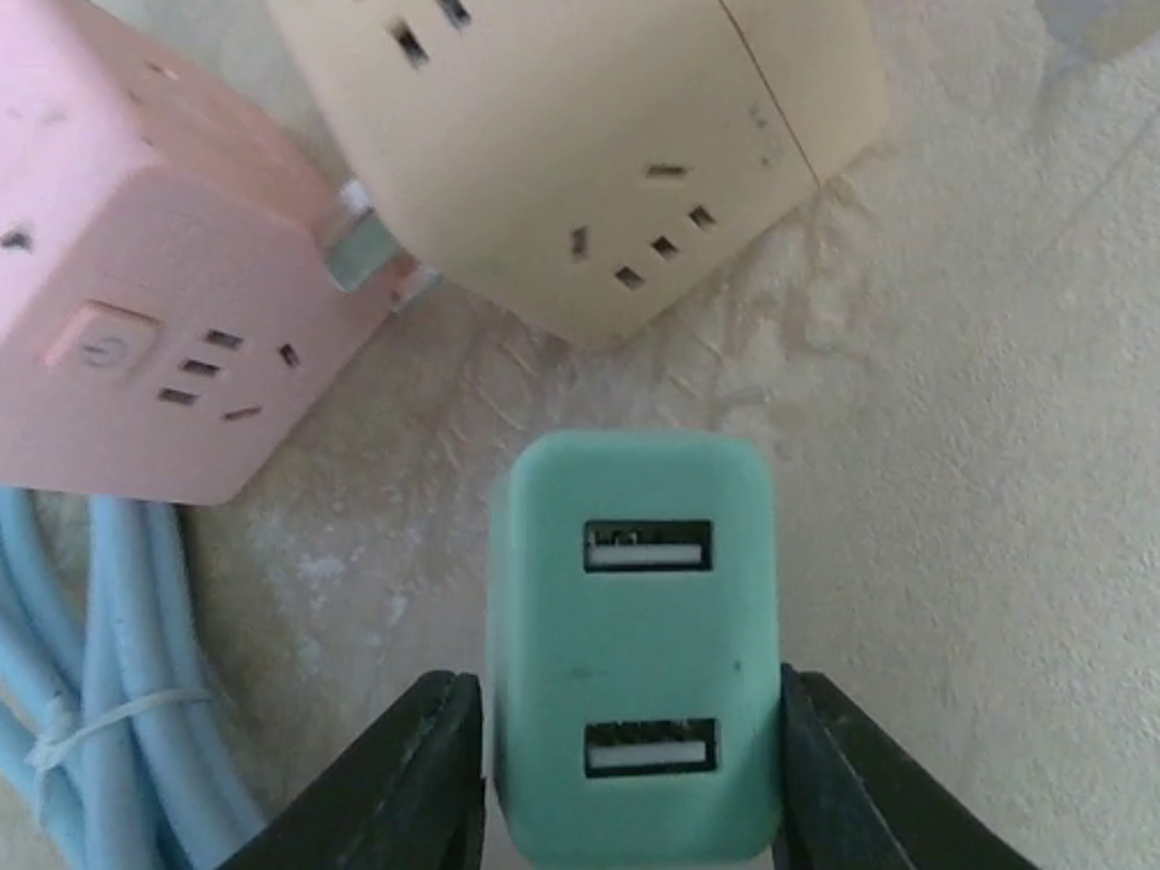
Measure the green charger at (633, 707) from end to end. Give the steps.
Real size ~ 3.9 cm
Edge pixels: (633, 432), (633, 866)
Size in the image = 866 - 432 = 434 px
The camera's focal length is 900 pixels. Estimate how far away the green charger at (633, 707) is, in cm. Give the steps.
Distance = focal length * real size / size in the image = 900 * 3.9 / 434 = 8.1 cm
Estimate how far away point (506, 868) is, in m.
0.14
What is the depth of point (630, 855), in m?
0.08
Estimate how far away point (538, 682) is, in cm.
8.1
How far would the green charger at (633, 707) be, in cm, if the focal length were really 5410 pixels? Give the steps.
Distance = focal length * real size / size in the image = 5410 * 3.9 / 434 = 48.6 cm
